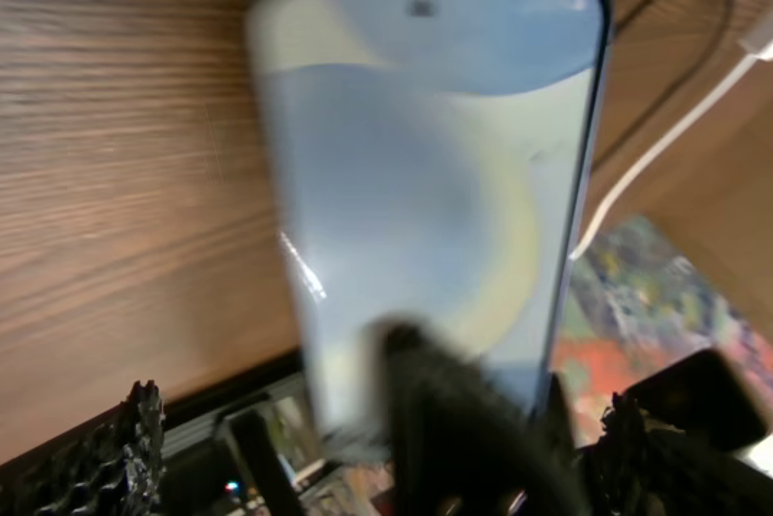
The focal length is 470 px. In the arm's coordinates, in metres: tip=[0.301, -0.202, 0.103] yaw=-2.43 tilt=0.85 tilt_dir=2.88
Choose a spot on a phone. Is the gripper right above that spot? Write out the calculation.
Phone: at (431, 95)
Spot straight below the gripper: (180, 75)
Gap right in the image ≈ 0.041 m
Gap up in the image ≈ 0.026 m, ignoring height (the point only appears below the landing spot because of the viewpoint)
Image right, in the arm's axes = (cos(yaw), sin(yaw)) = (cos(-2.43), sin(-2.43)) = (-0.757, -0.653)
Image up, in the arm's axes = (-sin(yaw), cos(yaw)) = (0.653, -0.757)
Move = gap right × image right + gap up × image up = 0.041 × (-0.757, -0.653) + 0.026 × (0.653, -0.757) = (-0.014, -0.046) m
Target = tip + move = (0.301, -0.202) + (-0.014, -0.046) = (0.287, -0.248) m
Distance to move = √((-0.014)² + (-0.046)²) = 0.048 m
Lined up (within 0.02 m)? 0.048 ≥ 0.02, so no
